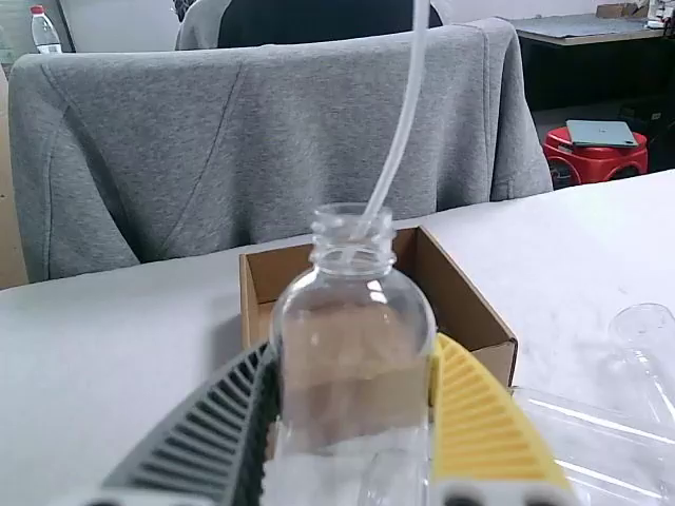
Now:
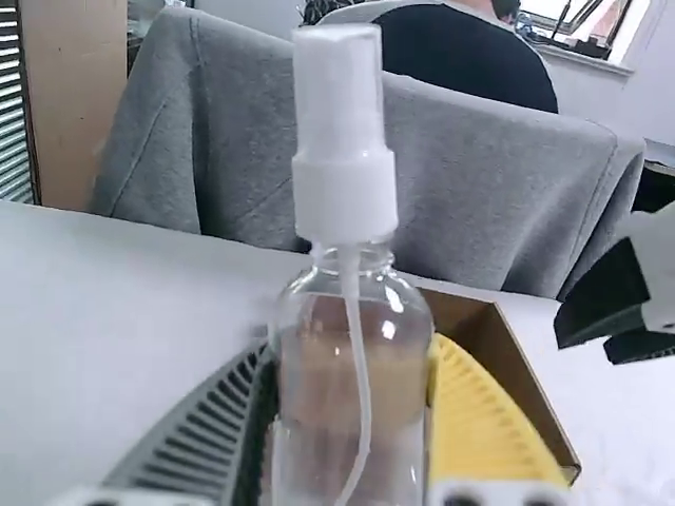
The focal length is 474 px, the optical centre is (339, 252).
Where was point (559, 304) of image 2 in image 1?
[493, 204]
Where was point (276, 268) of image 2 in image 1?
[220, 268]
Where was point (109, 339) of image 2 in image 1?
[76, 390]
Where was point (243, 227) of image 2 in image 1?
[174, 243]
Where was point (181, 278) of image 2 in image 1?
[131, 310]
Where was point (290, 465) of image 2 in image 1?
hidden
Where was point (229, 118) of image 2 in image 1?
[118, 146]
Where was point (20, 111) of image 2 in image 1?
out of view
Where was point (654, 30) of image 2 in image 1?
out of view
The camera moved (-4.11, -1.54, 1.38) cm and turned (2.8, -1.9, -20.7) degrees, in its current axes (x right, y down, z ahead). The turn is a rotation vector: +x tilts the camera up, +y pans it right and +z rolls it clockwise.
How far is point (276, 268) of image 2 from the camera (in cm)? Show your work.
Match in image 1: (220, 268)
Lens distortion: small
With the camera's turn undone = (220, 268) rotated by (-2.8, 1.9, 20.7) degrees = (234, 250)
Parallax in x = 234 - 276 = -42 px
Pixels from centre = 234 - 339 = -105 px
Depth = (focal length × move right - pixels from centre × move ahead) / parallax = (474 × (-4.11) - (-105) × 1.38) / (-42) = (-1948.14 - (-144.9)) / (-42) = -1803.24 / (-42) = 42.9 cm
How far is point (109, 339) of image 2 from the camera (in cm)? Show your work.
Match in image 1: (76, 390)
Lens distortion: small
With the camera's turn undone = (76, 390) rotated by (-2.8, 1.9, 20.7) degrees = (58, 313)
Parallax in x = 58 - 109 = -51 px
Pixels from centre = 58 - 339 = -281 px
Depth = (focal length × move right - pixels from centre × move ahead) / parallax = (474 × (-4.11) - (-281) × 1.38) / (-51) = (-1948.14 - (-387.78)) / (-51) = -1560.36 / (-51) = 30.6 cm
